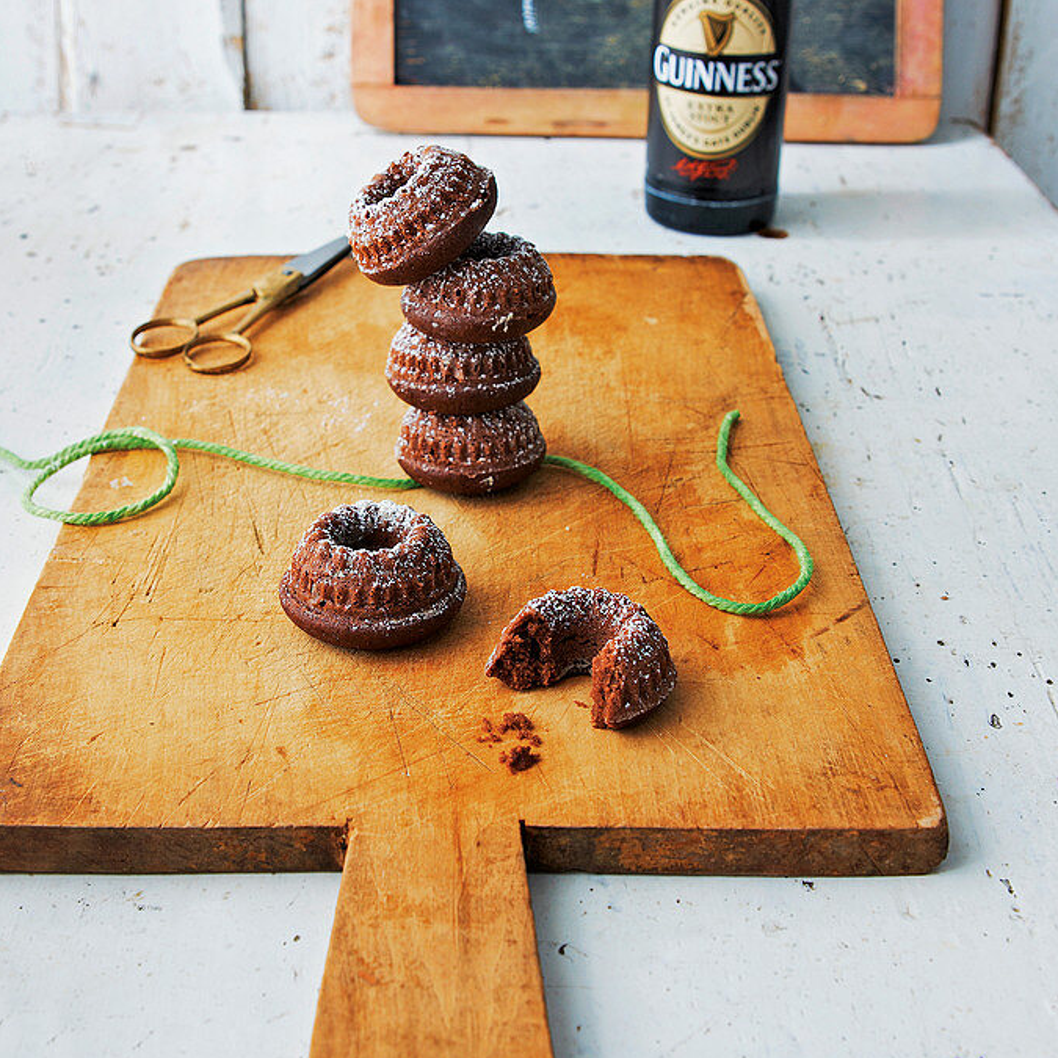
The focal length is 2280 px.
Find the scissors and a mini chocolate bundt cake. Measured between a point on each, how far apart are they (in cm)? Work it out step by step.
Scissors: at (234, 336), depth ≈ 79.4 cm
Mini chocolate bundt cake: at (588, 648), depth ≈ 62.4 cm
Difference in the image plane ≈ 14.2 cm
Depth difference = 79.4 - 62.4 = 17.0 cm
Straight-line distance = √(difference in the image plane² + depth difference²) = √(14.2² + 17.0²) = 22.2 cm
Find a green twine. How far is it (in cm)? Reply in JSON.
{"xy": [359, 478], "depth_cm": 70.9}
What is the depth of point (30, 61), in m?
1.052
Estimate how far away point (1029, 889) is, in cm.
56.9
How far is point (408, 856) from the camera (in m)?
0.567
